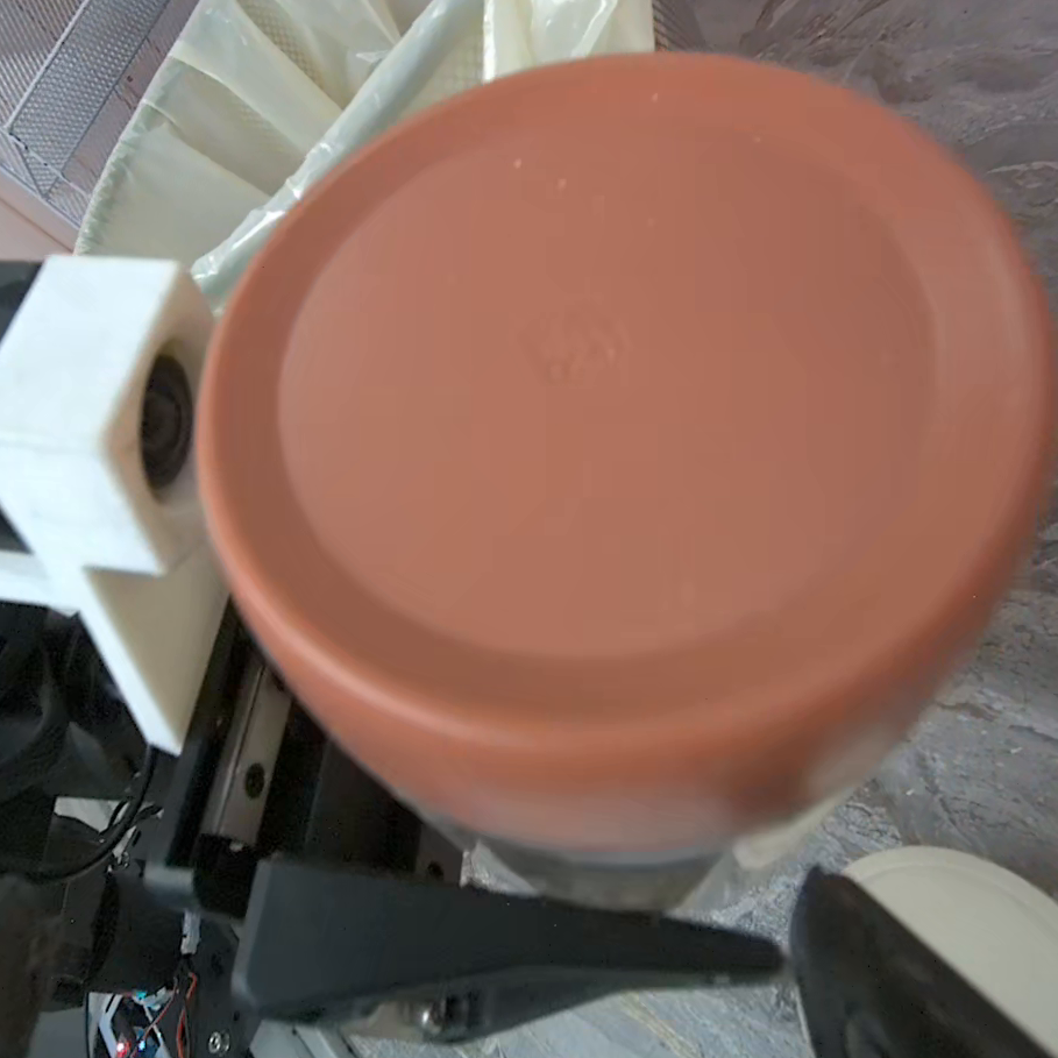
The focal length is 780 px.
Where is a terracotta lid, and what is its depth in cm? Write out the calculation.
Position in the image: (630, 384)
Edges: (313, 193), (939, 680)
Size in pixels = sqrt((939 - 313)^2 + (680 - 193)^2) = 793 px
Actual size: about 6.7 cm
Distance = focal length * actual size / size in pixels = 780 * 6.7 / 793 = 6.6 cm
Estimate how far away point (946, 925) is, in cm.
21.8
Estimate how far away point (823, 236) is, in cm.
6.1
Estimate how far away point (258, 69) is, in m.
0.399
